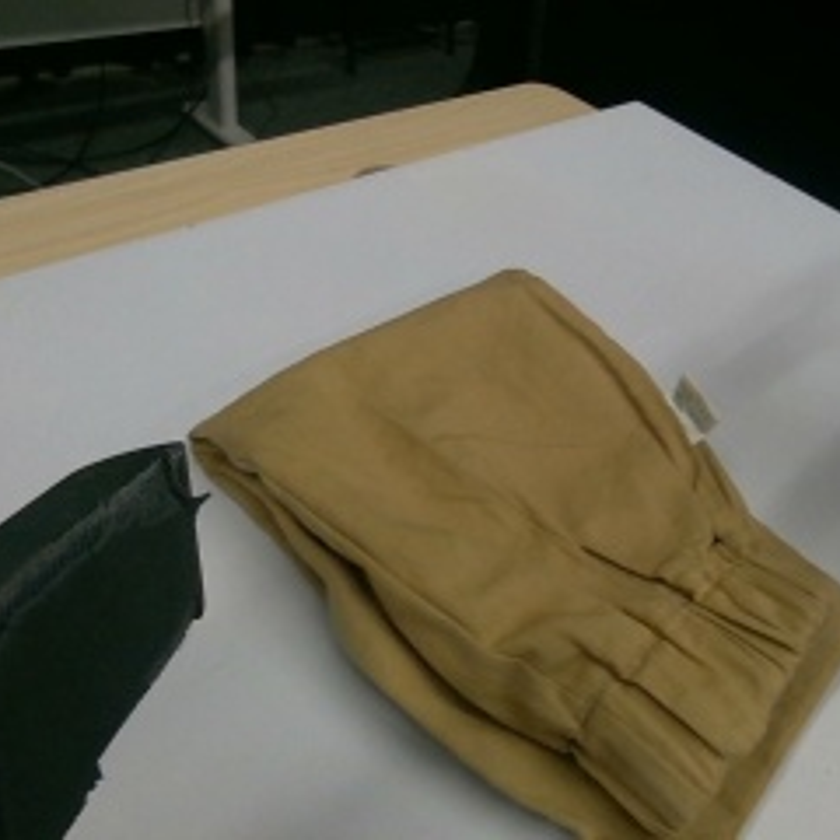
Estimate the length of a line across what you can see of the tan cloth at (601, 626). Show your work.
Physical size: about 22.4 cm
Edges: (340, 343), (758, 796)
Apparent size = sqrt((758 - 340)^2 + (796 - 343)^2) = 616 px
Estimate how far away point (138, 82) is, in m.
1.889
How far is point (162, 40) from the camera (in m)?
1.942
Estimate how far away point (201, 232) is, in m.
0.387
